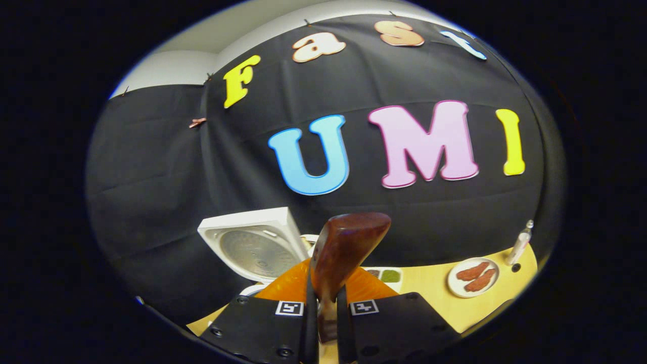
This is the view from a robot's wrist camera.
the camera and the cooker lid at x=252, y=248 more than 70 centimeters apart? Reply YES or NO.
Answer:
NO.
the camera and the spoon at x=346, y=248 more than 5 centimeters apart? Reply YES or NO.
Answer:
YES.
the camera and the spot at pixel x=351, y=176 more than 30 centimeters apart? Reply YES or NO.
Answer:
YES.
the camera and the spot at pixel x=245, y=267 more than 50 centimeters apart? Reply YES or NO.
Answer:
NO.
